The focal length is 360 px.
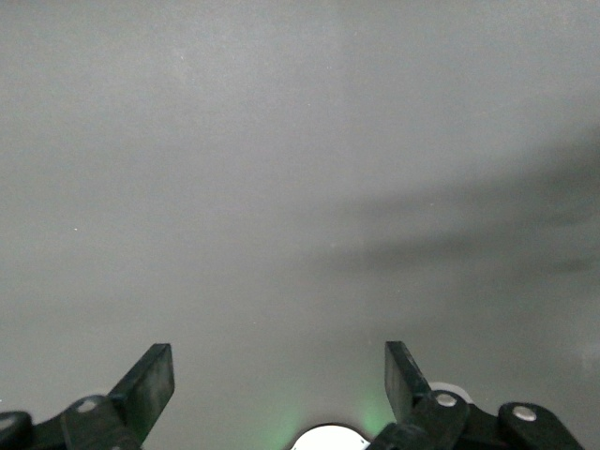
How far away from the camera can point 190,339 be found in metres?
0.61

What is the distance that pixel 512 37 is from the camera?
468 millimetres

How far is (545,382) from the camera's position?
619 millimetres

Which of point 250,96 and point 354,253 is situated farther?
point 354,253

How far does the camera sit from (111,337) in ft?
1.99

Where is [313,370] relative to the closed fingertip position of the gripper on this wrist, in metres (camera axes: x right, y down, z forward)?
(0.029, 0.180, 0.456)

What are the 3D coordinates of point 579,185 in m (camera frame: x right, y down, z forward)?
(0.402, -0.064, 0.522)

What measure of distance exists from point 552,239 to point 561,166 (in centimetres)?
11.1

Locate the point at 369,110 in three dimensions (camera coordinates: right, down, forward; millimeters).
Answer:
(92, -163, 496)

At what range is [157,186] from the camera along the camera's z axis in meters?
0.53

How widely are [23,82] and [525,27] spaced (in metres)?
0.67

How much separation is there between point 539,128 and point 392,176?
0.21 metres

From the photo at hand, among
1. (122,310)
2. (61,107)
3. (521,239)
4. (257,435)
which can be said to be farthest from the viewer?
(257,435)

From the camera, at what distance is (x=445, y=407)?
0.331ft

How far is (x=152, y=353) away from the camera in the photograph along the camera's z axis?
0.455 ft

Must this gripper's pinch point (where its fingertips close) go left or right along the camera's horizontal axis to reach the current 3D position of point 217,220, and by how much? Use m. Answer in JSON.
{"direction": "left", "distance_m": 0.117}

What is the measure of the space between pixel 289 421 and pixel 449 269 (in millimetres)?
390

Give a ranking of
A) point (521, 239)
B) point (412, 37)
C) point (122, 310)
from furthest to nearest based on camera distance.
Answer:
point (122, 310) > point (521, 239) > point (412, 37)

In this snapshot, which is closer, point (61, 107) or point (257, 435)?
point (61, 107)

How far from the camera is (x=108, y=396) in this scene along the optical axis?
4.60 inches

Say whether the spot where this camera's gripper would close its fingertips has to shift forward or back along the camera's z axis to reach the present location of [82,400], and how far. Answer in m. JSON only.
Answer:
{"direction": "back", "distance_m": 0.058}

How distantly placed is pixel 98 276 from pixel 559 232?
0.71 meters

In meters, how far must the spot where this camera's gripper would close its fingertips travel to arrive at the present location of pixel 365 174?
0.40

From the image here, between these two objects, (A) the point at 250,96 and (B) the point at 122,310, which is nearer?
(A) the point at 250,96

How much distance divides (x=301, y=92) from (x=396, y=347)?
421 mm

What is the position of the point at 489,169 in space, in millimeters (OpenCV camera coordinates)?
(268, -86, 517)

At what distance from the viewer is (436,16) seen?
0.46 metres
